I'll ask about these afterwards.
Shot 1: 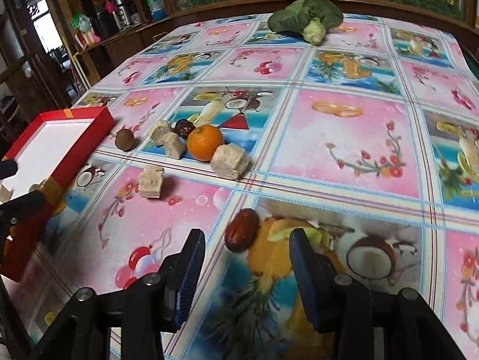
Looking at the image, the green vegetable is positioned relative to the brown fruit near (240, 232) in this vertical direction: up.
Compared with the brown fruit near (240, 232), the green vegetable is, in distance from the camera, farther.
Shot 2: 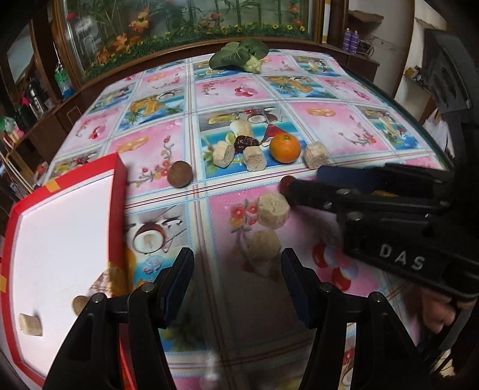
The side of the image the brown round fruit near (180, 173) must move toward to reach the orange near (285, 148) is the right.
